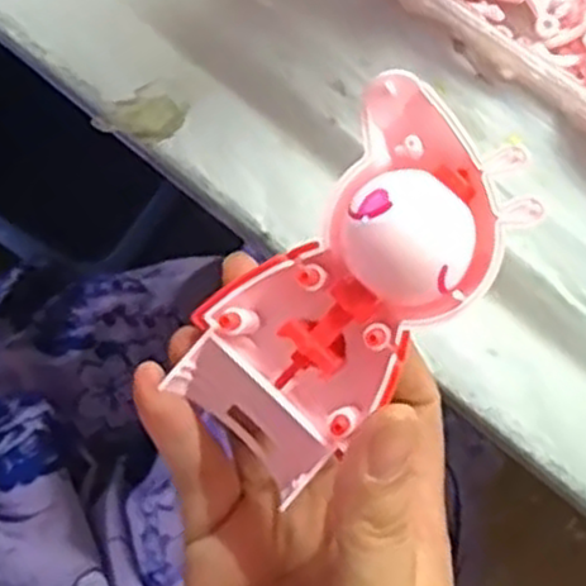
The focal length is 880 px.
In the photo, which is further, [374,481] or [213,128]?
[213,128]

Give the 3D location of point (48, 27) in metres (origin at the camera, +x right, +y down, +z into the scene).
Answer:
(-0.082, -0.090, 0.302)

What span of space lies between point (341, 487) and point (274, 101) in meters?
0.132

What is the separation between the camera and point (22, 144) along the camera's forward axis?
0.960 metres

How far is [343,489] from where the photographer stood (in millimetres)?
217

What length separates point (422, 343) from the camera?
0.268m

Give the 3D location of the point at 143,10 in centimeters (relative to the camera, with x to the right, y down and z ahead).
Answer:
(-5.1, -9.7, 30.2)

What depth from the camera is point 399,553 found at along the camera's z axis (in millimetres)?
221

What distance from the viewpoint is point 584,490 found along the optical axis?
25.5 centimetres

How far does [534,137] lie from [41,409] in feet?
0.954

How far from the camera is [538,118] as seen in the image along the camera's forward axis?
27.6 cm

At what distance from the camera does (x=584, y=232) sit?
26.9 cm

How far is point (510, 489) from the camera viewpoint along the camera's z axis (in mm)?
934

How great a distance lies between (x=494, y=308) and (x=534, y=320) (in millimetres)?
13

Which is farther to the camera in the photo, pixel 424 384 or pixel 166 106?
pixel 166 106

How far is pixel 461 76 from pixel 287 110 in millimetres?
59

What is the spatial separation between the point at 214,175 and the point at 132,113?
3.5cm

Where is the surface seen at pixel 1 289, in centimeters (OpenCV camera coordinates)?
(-17.2, -0.6, 56.8)

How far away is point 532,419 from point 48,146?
800mm

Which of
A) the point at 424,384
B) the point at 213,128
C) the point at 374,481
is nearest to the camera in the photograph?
the point at 374,481

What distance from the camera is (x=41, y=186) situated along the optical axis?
98.0 cm

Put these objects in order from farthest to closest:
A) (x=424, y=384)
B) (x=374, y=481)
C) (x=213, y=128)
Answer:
1. (x=213, y=128)
2. (x=424, y=384)
3. (x=374, y=481)
